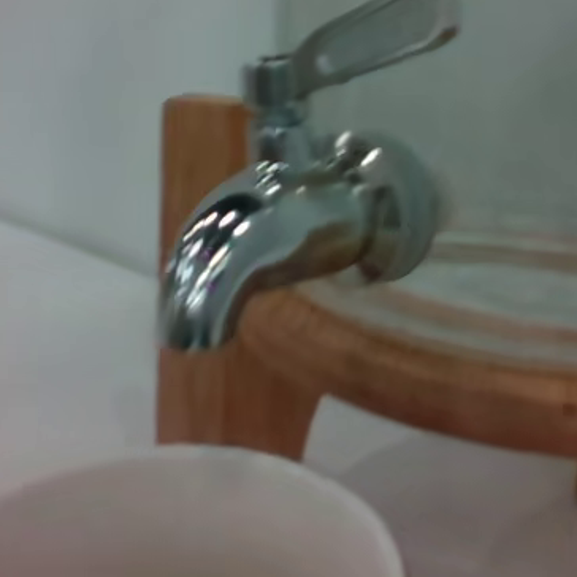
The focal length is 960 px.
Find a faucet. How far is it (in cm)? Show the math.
Position in the image: (320, 205)
Opposite edges: (250, 142), (438, 216)
Apparent size = √((438 − 250)² + (216 − 142)²) = 202 px
Actual size ≈ 4.3 cm
Depth = focal length × actual size / apparent size = 960 × 4.3 / 202 = 20.4 cm
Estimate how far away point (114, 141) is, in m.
0.58
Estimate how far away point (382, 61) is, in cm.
16.6
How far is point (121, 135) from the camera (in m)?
0.57
